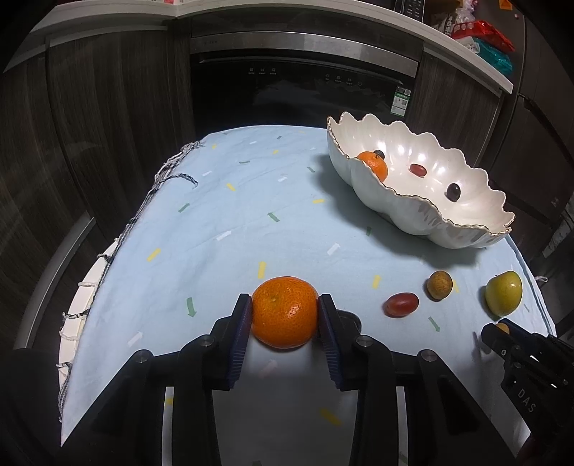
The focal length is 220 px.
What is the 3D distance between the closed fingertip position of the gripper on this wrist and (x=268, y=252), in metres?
0.061

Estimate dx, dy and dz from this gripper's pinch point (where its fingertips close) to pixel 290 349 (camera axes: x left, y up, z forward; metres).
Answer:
(-0.004, -0.034, 0.001)

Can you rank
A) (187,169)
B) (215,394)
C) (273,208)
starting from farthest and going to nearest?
(187,169), (273,208), (215,394)

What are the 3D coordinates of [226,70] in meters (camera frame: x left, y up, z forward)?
(0.144, 0.434, 0.419)

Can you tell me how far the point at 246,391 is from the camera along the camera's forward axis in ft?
0.360

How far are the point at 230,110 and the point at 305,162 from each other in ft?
1.194

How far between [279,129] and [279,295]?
36.4 cm

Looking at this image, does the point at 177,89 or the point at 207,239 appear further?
the point at 177,89

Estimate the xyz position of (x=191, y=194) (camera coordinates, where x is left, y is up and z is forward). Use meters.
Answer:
(0.103, 0.054, 0.228)

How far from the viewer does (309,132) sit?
38.5 centimetres

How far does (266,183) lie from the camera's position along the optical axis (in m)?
0.252

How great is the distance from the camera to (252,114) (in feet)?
1.693

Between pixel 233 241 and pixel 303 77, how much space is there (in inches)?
18.74

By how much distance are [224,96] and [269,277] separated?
0.534 m

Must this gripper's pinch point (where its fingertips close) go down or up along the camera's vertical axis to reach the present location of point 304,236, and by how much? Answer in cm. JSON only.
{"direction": "up", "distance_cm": 4.1}

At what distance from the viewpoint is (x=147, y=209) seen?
0.199 metres

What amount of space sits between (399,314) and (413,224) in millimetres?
78

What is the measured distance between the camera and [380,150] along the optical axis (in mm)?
320

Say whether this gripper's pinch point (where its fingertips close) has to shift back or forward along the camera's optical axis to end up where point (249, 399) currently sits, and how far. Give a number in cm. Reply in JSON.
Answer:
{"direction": "back", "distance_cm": 2.4}

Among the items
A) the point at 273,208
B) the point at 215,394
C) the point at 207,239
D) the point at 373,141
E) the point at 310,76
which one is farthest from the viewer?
the point at 310,76

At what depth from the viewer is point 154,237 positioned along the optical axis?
180 millimetres

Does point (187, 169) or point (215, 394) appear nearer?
point (215, 394)

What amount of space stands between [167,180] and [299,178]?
163 millimetres

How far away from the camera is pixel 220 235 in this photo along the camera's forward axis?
192 millimetres

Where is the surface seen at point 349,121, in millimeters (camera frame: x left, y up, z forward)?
(-100, 184, 290)

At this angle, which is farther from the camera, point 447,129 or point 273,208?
point 447,129

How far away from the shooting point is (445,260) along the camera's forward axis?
0.635 feet
